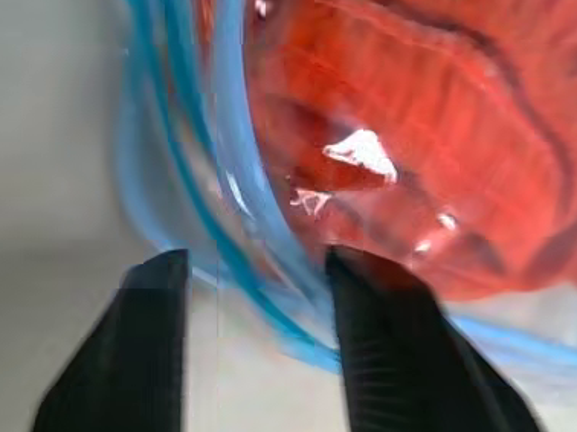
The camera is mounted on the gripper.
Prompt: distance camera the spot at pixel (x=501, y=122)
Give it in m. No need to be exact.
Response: 0.13m

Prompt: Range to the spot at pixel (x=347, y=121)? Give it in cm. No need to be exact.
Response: 11cm

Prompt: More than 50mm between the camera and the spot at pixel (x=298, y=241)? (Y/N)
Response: Y

